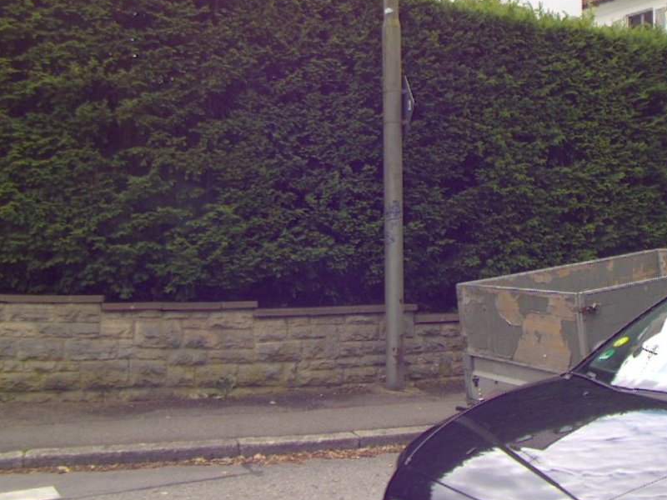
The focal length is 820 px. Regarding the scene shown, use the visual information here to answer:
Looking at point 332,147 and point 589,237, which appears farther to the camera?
point 589,237

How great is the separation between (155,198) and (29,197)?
3.44 feet

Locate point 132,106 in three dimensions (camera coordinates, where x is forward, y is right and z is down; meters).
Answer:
(6.94, -1.68, -1.16)

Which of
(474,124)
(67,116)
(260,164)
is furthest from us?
(474,124)

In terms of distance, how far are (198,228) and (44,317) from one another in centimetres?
152

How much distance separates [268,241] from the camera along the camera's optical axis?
24.6 feet

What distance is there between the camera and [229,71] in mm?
7162

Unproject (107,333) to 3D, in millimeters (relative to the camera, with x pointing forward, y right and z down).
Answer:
(7072, -1922, 686)

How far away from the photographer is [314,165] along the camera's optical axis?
25.5 ft

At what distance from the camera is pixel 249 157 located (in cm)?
727

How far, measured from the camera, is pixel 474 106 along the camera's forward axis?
8.34m

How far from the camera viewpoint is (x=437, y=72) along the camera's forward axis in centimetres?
827

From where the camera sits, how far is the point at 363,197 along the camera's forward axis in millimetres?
7814

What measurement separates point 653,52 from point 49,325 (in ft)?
23.4

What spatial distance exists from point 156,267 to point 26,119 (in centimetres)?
159

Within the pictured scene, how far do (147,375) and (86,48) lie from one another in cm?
267

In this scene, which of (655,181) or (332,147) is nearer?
(332,147)

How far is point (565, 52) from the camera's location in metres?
8.81

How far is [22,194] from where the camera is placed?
6.87 meters

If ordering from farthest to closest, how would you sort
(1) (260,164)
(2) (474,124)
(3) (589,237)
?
1. (3) (589,237)
2. (2) (474,124)
3. (1) (260,164)

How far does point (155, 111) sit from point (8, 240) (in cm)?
158

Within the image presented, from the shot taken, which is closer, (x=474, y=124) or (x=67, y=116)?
(x=67, y=116)

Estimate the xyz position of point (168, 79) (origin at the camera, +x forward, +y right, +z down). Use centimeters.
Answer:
(799, -161, -160)
